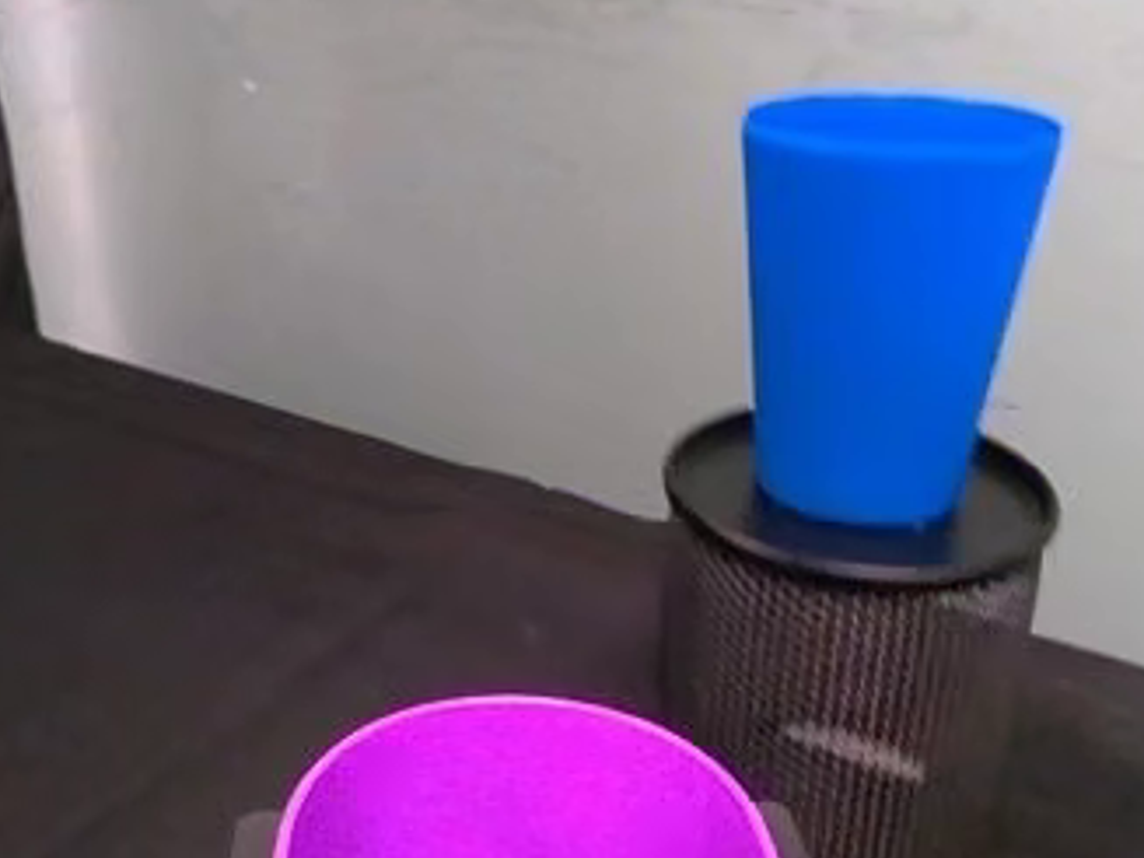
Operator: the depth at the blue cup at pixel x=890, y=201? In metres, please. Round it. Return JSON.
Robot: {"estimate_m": 0.26}
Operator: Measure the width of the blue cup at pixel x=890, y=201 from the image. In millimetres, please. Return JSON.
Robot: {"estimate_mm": 49}
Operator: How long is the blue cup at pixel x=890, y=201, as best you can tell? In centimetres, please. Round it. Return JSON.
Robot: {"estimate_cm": 10}
